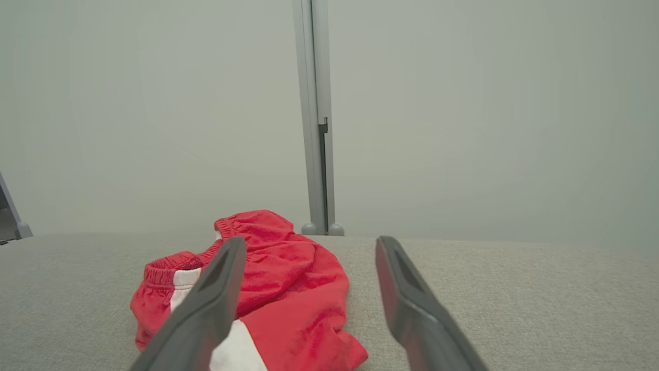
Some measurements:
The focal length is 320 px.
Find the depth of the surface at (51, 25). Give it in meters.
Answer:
0.754 m
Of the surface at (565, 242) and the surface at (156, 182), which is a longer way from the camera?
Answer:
the surface at (156, 182)
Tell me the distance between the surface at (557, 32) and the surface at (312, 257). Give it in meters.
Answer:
0.634 m
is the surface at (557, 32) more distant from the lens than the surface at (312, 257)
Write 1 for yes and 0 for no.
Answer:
1
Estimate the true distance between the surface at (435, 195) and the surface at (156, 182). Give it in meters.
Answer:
0.714 m
